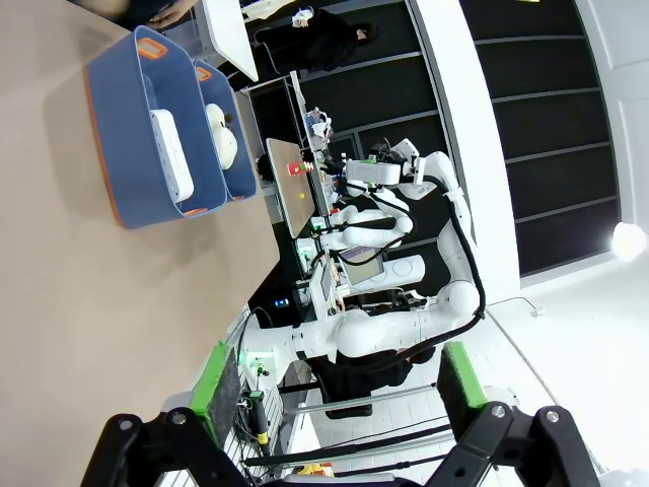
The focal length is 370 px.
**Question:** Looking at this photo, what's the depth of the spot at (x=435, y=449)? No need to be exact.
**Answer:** 7 feet

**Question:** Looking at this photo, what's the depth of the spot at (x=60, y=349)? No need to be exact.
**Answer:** 1 foot

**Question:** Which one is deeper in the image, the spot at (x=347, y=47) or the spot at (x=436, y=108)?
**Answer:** The spot at (x=436, y=108)

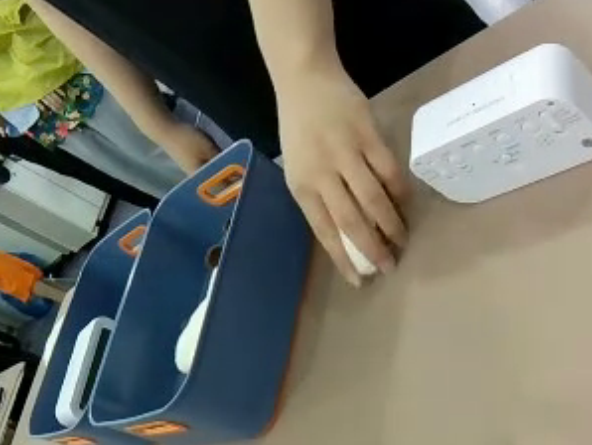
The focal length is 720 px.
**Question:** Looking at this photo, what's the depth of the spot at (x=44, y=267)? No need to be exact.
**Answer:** 15 feet

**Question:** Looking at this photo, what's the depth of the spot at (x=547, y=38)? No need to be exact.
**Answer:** 2 feet

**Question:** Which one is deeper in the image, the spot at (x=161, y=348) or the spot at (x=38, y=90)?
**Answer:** The spot at (x=38, y=90)

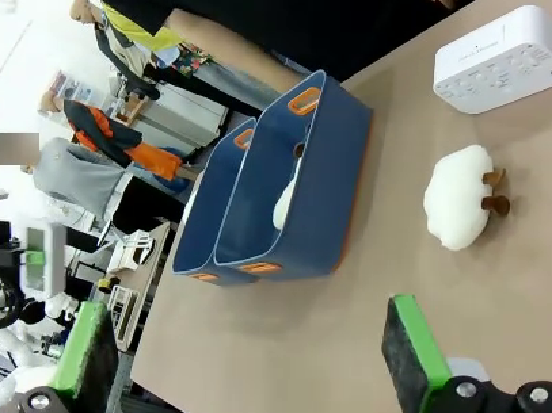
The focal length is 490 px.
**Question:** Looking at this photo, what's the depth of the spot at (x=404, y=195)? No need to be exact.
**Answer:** 2 feet

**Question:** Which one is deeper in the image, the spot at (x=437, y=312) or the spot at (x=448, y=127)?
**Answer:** The spot at (x=448, y=127)

